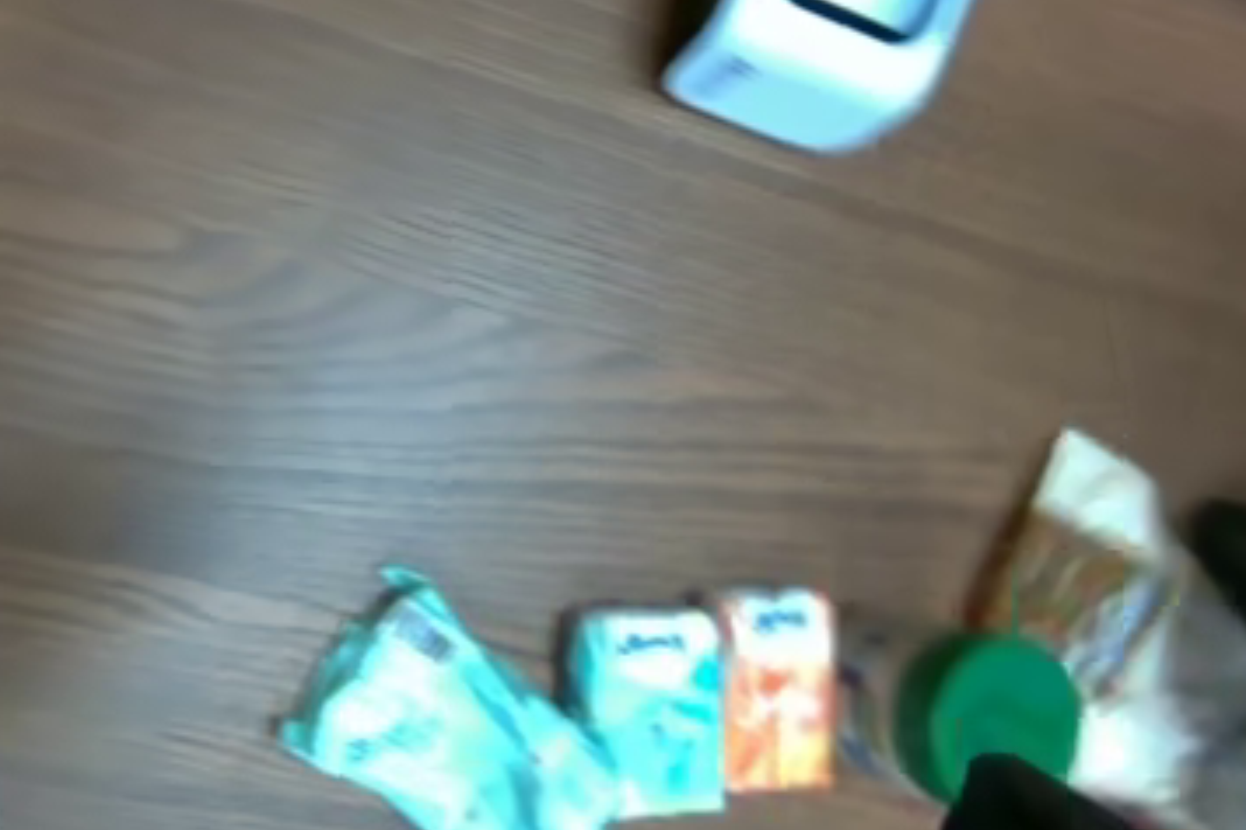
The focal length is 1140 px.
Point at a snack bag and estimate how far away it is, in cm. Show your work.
Pixel: (775, 618)
Edges: (775, 588), (783, 788)
Apparent size = √((783 − 775)² + (788 − 588)²) = 200 px
Real size ≈ 7.8 cm
Distance from the camera = focal length × real size / apparent size = 1140 × 7.8 / 200 = 44.5 cm
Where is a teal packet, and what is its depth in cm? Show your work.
Pixel: (418, 723)
Edges: (412, 818), (521, 676)
Apparent size = √((521 − 412)² + (818 − 676)²) = 179 px
Real size ≈ 6.4 cm
Distance from the camera = focal length × real size / apparent size = 1140 × 6.4 / 179 = 40.8 cm
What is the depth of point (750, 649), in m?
0.439
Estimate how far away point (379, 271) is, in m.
0.434
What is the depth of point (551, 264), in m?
0.454
